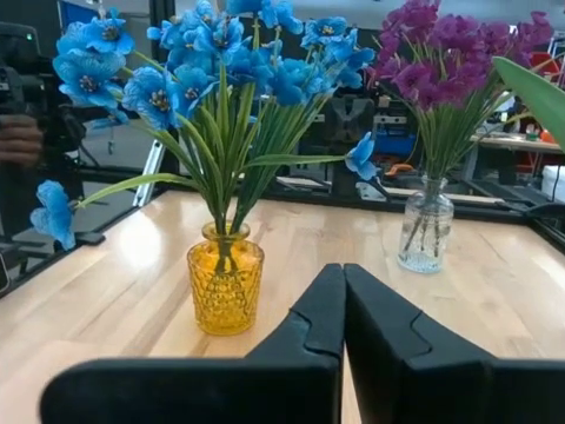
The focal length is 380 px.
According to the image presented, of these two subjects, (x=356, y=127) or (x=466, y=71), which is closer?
(x=466, y=71)

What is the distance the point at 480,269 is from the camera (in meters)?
0.523

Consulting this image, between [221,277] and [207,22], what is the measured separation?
0.207 meters

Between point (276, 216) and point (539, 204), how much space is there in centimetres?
51.0

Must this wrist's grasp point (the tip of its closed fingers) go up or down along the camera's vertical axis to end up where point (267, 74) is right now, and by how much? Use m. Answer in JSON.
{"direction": "up", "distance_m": 0.113}

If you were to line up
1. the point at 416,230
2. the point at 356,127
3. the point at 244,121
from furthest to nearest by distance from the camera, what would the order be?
1. the point at 356,127
2. the point at 416,230
3. the point at 244,121

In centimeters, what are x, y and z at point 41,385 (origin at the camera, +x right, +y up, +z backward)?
(-18.6, -13.4, -30.3)

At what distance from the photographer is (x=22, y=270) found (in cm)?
44.4

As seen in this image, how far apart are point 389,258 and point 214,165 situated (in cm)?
34.0

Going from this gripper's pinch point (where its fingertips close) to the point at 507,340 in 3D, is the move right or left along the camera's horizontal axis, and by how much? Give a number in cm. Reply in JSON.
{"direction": "right", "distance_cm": 21.5}

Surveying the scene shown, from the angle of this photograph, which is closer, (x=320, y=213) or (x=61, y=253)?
(x=61, y=253)

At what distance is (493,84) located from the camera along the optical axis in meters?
0.393

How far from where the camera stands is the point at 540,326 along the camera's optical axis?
39.9 centimetres

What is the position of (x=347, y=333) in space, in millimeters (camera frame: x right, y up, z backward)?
(15, -29, -88)

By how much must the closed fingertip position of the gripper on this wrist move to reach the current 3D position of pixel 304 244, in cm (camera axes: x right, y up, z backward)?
(1.6, -3.0, -46.8)

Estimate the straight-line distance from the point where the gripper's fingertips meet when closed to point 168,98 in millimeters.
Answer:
125

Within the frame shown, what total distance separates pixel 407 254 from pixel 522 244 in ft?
0.835

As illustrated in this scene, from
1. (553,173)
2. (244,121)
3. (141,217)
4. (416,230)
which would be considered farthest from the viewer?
(553,173)

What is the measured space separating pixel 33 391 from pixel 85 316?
3.76 inches

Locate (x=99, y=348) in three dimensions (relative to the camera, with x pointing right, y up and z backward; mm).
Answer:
(-162, -121, -346)

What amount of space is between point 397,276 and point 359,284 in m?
0.431

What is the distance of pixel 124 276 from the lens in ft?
1.524

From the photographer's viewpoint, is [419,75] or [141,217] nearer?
[419,75]

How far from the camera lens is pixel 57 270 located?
469 mm

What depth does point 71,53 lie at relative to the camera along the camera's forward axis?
0.754 feet

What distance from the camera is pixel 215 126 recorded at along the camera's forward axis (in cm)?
27.8

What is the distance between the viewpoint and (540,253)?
0.585 m
